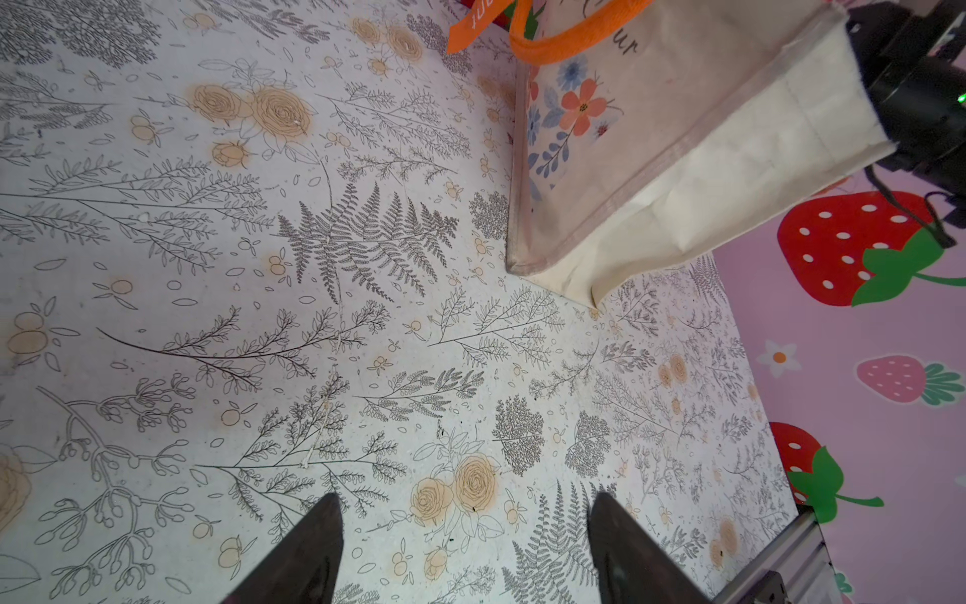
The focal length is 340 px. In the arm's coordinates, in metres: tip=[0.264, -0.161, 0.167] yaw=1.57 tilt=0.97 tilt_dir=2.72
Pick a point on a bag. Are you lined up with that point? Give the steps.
Bag: at (682, 131)
Going straight down, the gripper lands at: (348, 478)
Offset right in the picture: about 0.151 m
Offset up in the picture: about 0.201 m
Picture right, in the arm's axes = (cos(yaw), sin(yaw)) = (cos(1.57), sin(1.57)) = (0.001, 1.000)
Picture up, in the arm's axes = (-sin(yaw), cos(yaw)) = (-1.000, 0.001)
Move = offset right * picture right + offset up * picture up = 0.151 * (0.001, 1.000) + 0.201 * (-1.000, 0.001) = (-0.201, 0.151) m
New position = tip + move = (0.264, -0.161) + (-0.201, 0.151) = (0.063, -0.010) m
Length of the move = sqrt((-0.201)^2 + 0.151^2) = 0.251 m
Lined up (within 0.02 m)? 0.251 >= 0.02, so no
